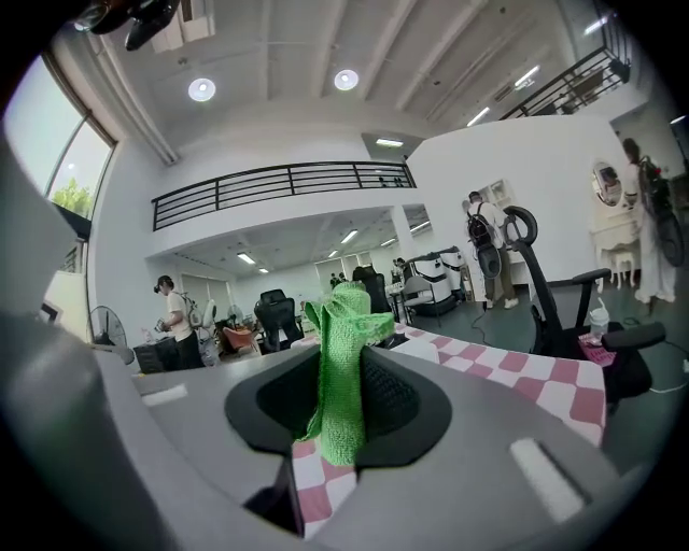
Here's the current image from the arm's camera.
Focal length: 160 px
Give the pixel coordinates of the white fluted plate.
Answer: no white fluted plate in view
What's the camera depth reading for the spot at pixel (350, 124) in feet? Digits only.
Answer: 11.7
Give me the range from the camera to the spot at pixel (289, 327). Give it in feet. Digits only.
Answer: 6.6
